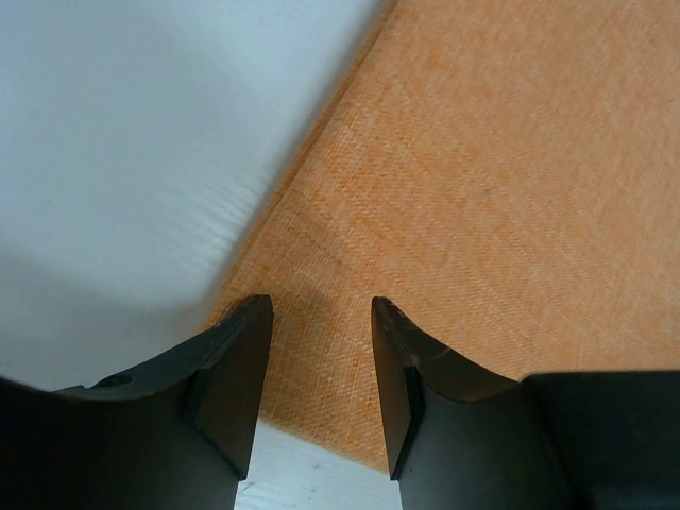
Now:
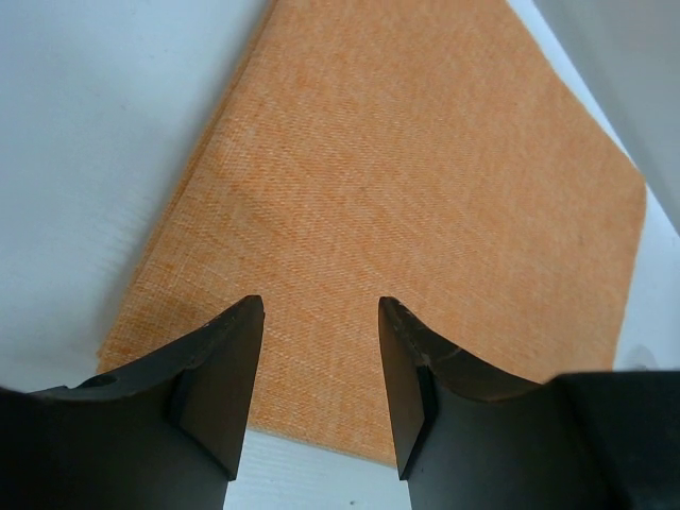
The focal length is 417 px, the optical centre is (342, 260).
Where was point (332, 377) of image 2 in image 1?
hidden
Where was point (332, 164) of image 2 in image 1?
[455, 160]
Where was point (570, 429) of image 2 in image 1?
on the gripper
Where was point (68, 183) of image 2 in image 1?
[173, 163]
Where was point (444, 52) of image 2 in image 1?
[597, 32]
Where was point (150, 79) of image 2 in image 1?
[268, 49]
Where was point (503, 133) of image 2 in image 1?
[651, 134]
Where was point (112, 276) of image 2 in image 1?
[207, 270]
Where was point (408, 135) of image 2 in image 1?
[543, 131]
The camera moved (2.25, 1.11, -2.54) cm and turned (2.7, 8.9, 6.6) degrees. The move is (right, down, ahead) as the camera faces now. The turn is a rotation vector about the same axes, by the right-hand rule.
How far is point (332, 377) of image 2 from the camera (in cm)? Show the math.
In image 1: hidden, so can't triangulate
Estimated depth ~ 21.3 cm
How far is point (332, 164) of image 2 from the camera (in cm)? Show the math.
In image 1: (455, 160)
Lens distortion: small
Corrected for the turn = (455, 160) rotated by (-2.7, -8.9, -6.6) degrees = (377, 175)
Parallax in x = 377 - 332 = 45 px
Pixels from centre = 377 - 342 = 35 px
Depth = (focal length * move right - pixels from centre * move ahead) / parallax = (417 * 2.25 - 35 * (-2.54)) / 45 = (938.25 - (-88.9)) / 45 = 1027.15 / 45 = 22.8 cm
